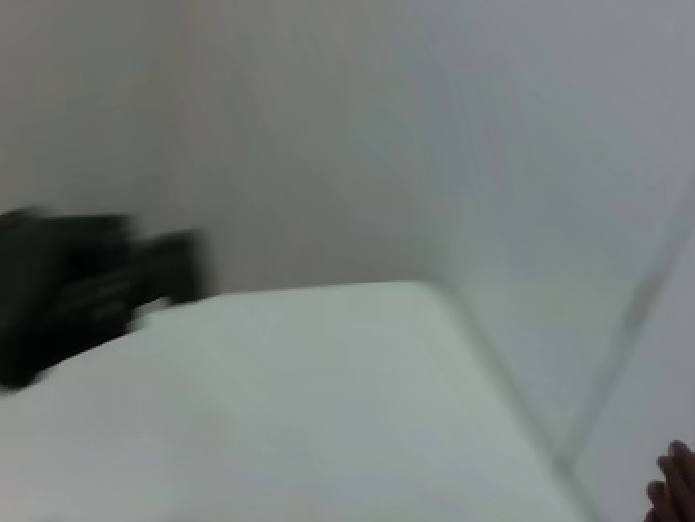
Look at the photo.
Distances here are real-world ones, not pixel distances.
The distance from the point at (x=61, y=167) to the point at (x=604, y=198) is 110.2 centimeters.
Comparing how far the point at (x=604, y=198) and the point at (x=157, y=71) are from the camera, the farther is the point at (x=157, y=71).
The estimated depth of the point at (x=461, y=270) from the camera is 81.3 centimeters.
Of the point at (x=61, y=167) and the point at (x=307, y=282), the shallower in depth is the point at (x=307, y=282).
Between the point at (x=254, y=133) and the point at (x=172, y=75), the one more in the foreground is the point at (x=254, y=133).
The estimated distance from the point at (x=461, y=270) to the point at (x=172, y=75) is 66.6 centimeters.
